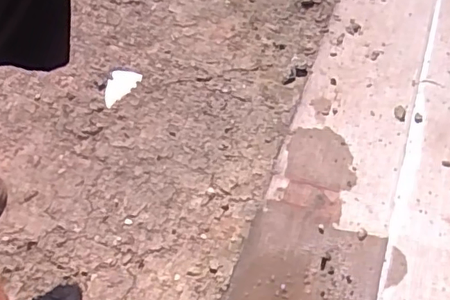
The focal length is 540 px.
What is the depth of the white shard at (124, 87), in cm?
70.3
